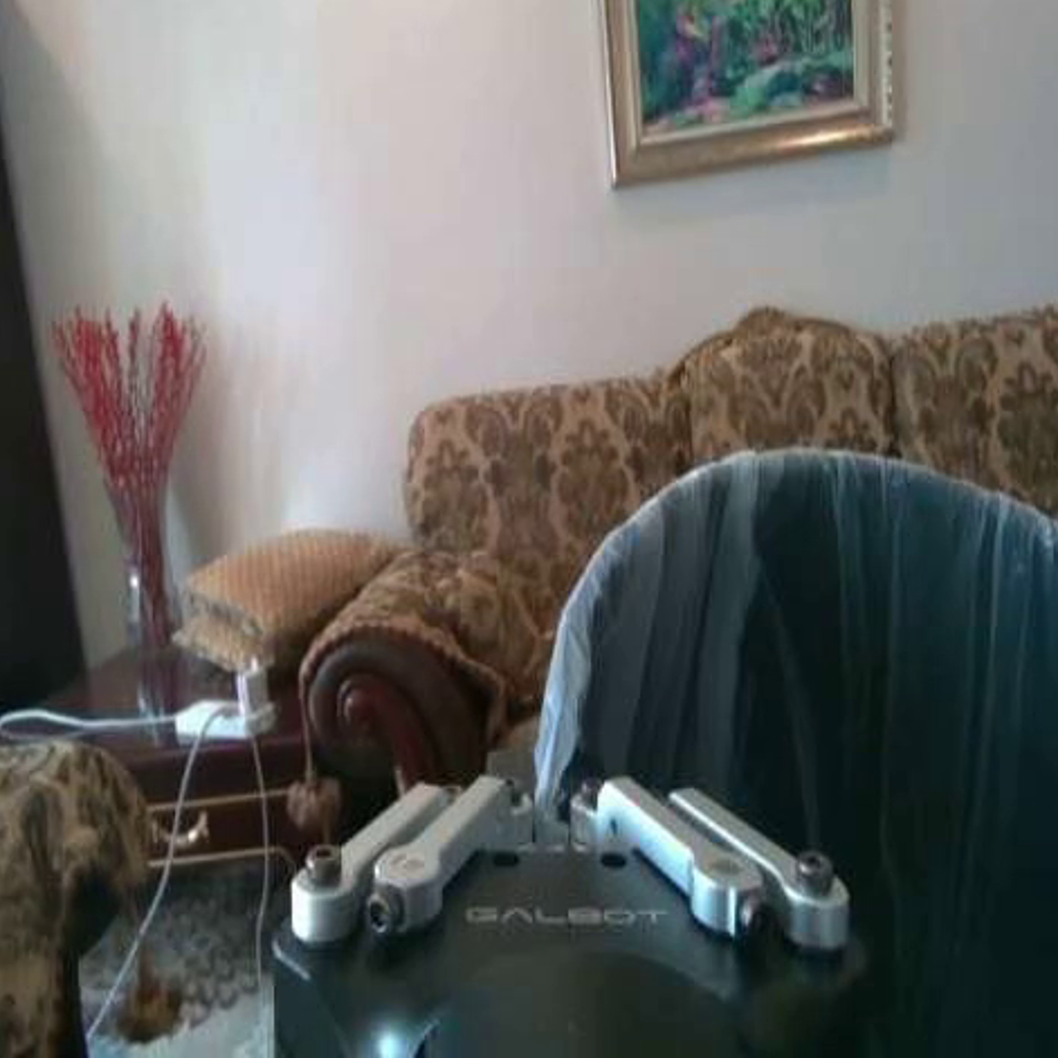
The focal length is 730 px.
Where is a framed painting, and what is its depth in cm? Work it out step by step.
Position in the image: (728, 70)
Edge pixels: (608, 83), (892, 62)
Apparent span = √((892 − 608)² + (83 − 62)²) = 285 px
Real span ≈ 79.0 cm
Depth = focal length × real span / apparent span = 730 × 79.0 / 285 = 202.4 cm
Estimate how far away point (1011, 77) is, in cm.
204.1
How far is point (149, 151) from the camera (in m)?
2.162
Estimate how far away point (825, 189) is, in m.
2.091
